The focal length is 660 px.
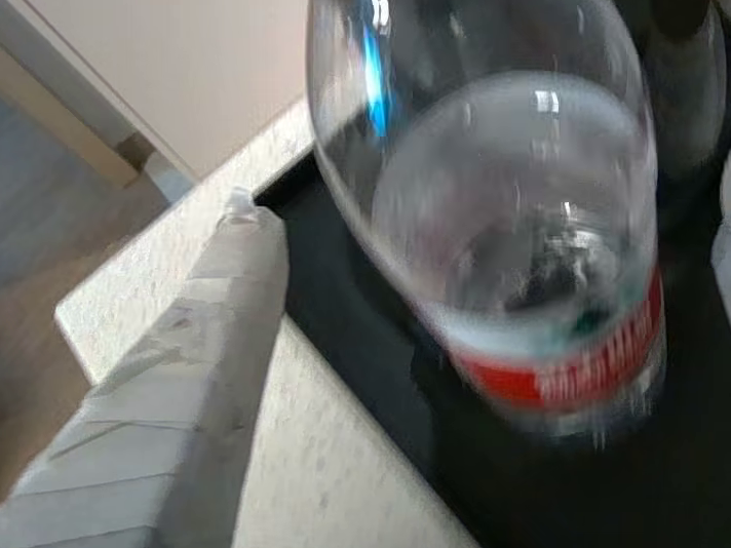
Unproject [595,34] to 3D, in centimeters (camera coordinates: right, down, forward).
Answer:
(4.1, -4.2, 11.2)

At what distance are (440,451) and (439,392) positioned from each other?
0.02 metres

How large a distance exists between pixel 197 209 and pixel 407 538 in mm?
186

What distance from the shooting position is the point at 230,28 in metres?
1.32

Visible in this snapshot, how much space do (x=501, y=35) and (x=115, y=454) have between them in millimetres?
83

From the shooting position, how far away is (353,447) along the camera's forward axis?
0.25m

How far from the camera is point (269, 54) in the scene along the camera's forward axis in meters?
1.40

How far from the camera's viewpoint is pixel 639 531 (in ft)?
0.67

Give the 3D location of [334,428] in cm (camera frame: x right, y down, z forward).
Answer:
(-1.1, 5.9, 25.7)

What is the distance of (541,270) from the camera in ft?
0.43

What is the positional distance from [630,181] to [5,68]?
5.157 feet

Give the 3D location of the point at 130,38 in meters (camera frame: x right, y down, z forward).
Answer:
(-0.416, -0.423, 1.250)

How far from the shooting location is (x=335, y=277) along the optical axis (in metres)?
0.29

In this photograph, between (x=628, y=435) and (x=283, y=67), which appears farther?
(x=283, y=67)

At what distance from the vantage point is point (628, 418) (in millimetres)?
207

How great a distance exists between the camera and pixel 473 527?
223mm

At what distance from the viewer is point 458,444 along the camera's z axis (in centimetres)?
24.0

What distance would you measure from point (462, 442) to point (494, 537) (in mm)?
35

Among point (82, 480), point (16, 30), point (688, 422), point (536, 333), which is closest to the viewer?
point (82, 480)

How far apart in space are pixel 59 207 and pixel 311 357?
160.7 cm

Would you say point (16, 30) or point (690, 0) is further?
point (16, 30)

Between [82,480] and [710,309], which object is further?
[710,309]

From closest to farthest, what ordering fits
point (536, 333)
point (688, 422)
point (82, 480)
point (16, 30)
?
point (82, 480)
point (536, 333)
point (688, 422)
point (16, 30)
